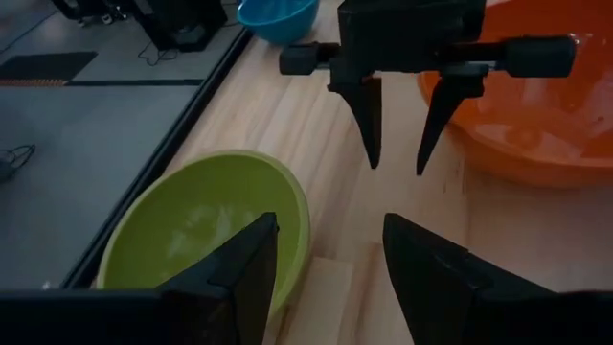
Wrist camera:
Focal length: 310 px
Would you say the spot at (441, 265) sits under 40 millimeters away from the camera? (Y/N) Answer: N
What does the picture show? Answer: Dark robot grippers are above a light wooden surface with green, orange and blue bowls on it.
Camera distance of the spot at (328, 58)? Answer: around 230 millimeters
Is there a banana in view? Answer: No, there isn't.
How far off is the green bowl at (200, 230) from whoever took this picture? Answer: around 333 millimeters
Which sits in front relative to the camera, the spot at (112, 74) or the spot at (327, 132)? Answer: the spot at (327, 132)
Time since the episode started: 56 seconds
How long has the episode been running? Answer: 56 seconds
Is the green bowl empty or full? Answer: It looks empty.
